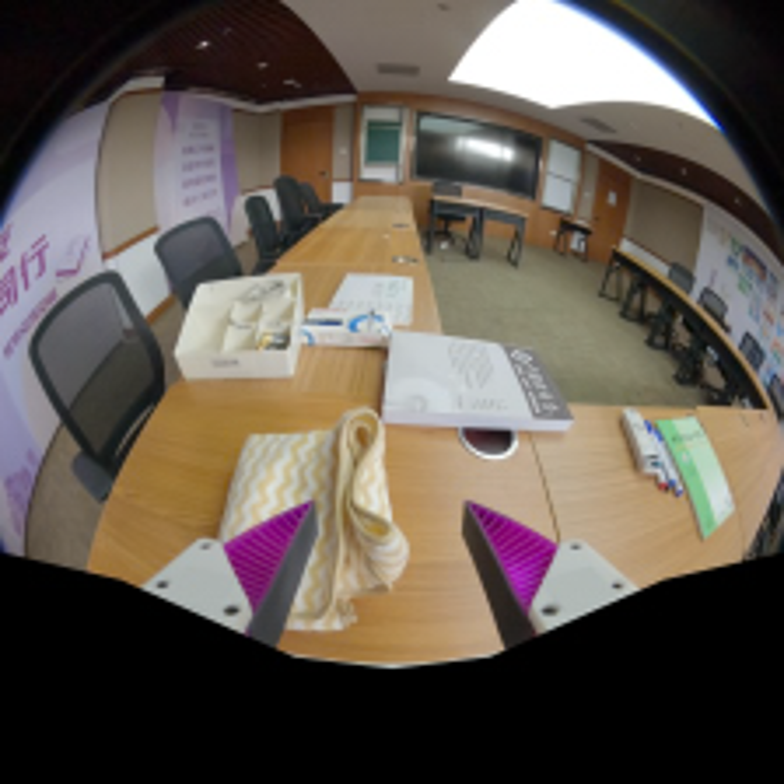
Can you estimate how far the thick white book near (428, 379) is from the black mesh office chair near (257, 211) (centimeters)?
About 164.3 cm, straight-line.
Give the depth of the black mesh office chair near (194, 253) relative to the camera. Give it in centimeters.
It's 100.9 cm away.
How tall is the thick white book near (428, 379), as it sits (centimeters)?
It's 2.7 cm tall.
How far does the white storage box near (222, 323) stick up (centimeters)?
It stands 10.9 cm high.
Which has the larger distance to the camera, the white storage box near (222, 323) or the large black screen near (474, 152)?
It would be the large black screen.
